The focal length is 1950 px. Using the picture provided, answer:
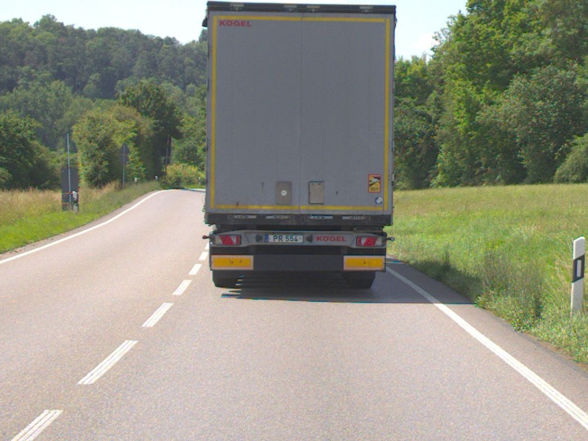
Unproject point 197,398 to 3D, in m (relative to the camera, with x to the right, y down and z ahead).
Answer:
(-0.69, 1.28, 14.13)

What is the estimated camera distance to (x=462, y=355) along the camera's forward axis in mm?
17769

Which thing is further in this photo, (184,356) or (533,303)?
(533,303)

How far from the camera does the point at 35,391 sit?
14.4 meters

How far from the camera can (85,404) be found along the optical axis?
13.5 meters

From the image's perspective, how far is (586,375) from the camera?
15.9 m

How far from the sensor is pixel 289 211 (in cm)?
2573

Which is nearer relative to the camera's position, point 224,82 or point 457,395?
point 457,395

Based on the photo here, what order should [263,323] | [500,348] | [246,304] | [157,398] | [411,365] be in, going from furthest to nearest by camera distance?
[246,304] → [263,323] → [500,348] → [411,365] → [157,398]

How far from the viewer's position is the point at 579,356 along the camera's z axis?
1799 centimetres

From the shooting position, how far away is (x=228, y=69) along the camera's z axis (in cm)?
2559

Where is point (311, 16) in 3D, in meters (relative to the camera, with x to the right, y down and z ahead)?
(0.23, -2.66, 25.57)

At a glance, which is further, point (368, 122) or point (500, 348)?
point (368, 122)

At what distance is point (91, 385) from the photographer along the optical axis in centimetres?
1489

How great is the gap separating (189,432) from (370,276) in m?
15.9

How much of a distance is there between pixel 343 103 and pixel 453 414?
1272 centimetres

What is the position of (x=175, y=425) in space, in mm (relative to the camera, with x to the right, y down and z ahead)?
(-759, 1306, 12521)

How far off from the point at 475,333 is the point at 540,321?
1210 millimetres

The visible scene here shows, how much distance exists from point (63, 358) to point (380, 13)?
10.1 meters

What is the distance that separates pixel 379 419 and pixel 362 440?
1.06 m

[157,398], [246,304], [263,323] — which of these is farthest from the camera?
[246,304]

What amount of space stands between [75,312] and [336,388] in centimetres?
849

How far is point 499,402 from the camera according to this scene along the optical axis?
13.9 metres
